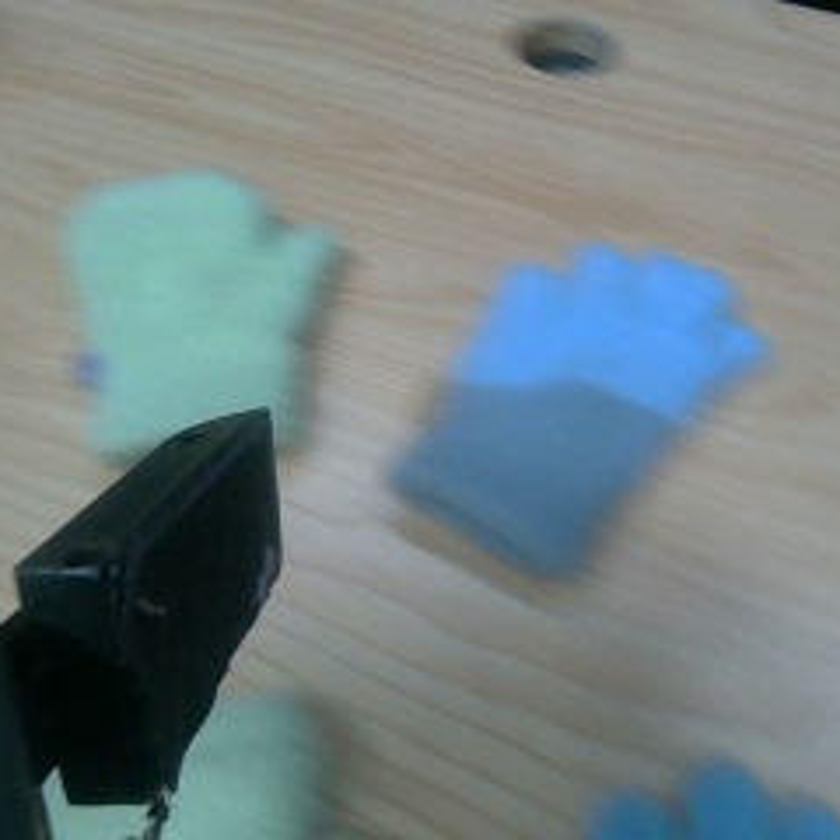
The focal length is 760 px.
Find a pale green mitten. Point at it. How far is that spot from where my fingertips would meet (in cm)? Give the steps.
Where the fingertips would meet: pixel (562, 463), depth ≈ 11.2 cm
Pale green mitten: pixel (190, 299), depth ≈ 23.8 cm
Forward = object depth - fingertip depth = 23.8 - 11.2 = 12.6 cm
Right of the fingertips ≈ -10.7 cm
Down from the fingertips ≈ -4.4 cm
Straight-line distance = √(forward² + right² + down²) = √(12.6² + (-10.7)² + (-4.4)²) = 17.1 cm
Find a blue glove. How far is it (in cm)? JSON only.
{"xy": [572, 407], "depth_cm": 22.3}
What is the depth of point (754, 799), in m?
0.174
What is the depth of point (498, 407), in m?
0.224
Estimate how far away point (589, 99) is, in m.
0.333
